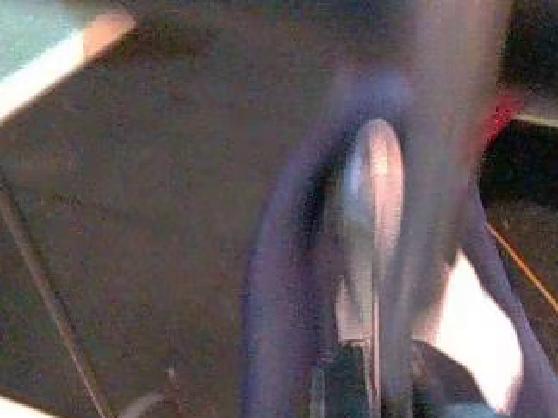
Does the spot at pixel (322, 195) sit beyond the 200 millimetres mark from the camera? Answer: no
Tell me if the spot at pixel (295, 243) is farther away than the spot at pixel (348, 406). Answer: yes
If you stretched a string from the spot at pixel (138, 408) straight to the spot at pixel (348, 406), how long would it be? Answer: approx. 887 millimetres
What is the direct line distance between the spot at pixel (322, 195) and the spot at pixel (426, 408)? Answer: approx. 64 millimetres
